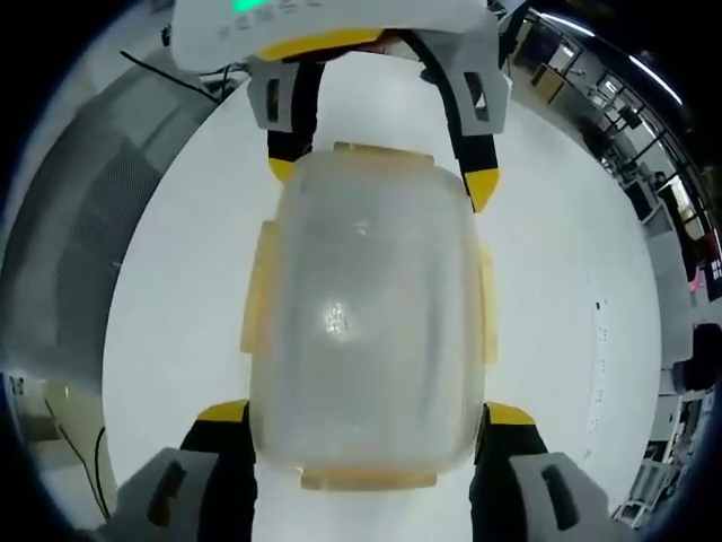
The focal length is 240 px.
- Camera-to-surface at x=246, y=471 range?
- 6.1 centimetres
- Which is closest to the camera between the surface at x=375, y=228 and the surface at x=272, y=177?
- The surface at x=375, y=228
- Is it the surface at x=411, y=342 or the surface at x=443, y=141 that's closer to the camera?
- The surface at x=411, y=342
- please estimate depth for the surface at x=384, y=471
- 8.1 centimetres
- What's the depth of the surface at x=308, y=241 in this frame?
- 10.0 centimetres
